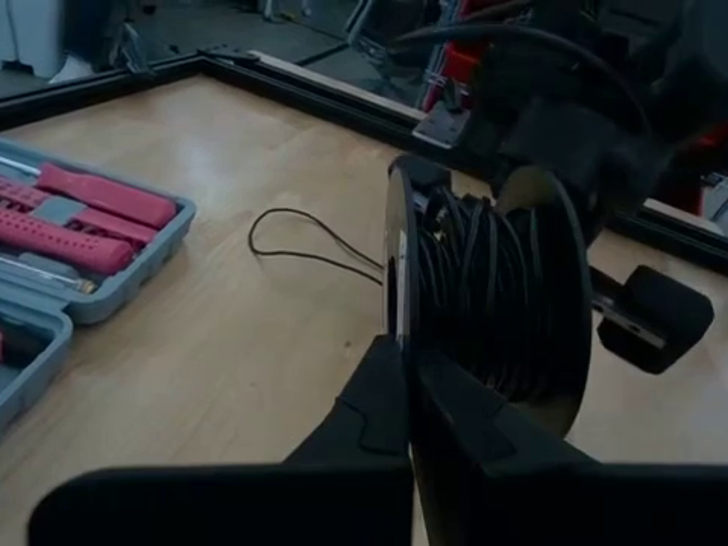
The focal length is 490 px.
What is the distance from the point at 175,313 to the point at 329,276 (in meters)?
0.112

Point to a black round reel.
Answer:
[483, 281]

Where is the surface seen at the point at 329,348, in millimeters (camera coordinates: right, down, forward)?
(-21, 45, 297)

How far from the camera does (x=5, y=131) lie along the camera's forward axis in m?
0.393

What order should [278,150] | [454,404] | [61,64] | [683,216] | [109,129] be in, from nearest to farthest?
[454,404] → [109,129] → [278,150] → [683,216] → [61,64]

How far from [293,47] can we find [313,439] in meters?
3.801

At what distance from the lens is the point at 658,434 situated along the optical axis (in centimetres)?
31.3

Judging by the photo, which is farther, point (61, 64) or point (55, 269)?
point (61, 64)

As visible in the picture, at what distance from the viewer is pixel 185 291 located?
30.2cm

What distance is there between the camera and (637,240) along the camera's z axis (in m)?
0.562

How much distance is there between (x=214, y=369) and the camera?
0.858 feet

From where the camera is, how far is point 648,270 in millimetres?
234

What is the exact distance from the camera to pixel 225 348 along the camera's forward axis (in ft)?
0.902

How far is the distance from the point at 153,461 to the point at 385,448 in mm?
189

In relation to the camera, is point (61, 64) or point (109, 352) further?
point (61, 64)

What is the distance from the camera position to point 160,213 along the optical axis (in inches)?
12.59

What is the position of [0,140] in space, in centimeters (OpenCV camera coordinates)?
(-24.8, -9.1, 33.3)

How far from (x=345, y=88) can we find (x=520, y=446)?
699 millimetres
